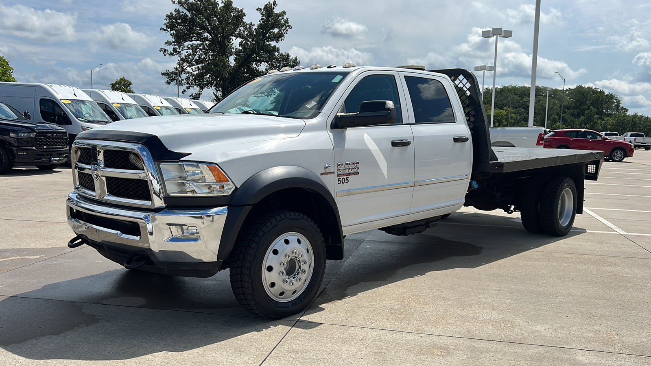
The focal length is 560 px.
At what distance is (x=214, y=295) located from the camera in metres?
4.91

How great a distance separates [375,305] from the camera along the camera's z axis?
4.62m

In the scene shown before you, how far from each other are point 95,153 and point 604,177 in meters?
18.1

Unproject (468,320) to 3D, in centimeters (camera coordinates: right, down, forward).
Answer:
(109, 105, 429)

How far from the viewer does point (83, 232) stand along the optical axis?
14.2 feet

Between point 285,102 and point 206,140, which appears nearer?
point 206,140

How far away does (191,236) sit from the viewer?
12.3 ft

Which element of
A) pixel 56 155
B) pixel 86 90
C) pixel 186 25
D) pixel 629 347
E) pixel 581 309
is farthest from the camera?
pixel 186 25

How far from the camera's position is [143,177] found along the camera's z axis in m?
3.81

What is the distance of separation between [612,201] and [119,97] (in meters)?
18.9

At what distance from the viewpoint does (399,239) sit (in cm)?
759

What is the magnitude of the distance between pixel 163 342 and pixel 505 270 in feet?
11.9

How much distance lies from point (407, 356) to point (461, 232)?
472cm

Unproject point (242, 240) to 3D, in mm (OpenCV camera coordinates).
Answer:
(-588, 407, 3988)

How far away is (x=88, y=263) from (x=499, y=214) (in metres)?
7.05

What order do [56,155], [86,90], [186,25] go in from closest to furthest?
[56,155], [86,90], [186,25]

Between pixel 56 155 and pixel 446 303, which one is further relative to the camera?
pixel 56 155

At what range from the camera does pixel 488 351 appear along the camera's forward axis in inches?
146

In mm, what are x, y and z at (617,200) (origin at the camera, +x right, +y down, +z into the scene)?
(6354, 385, 12273)

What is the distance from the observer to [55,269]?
5574 mm

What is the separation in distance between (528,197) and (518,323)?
12.1ft

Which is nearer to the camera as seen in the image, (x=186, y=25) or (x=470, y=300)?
(x=470, y=300)

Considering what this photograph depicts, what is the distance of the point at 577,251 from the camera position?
22.4 feet
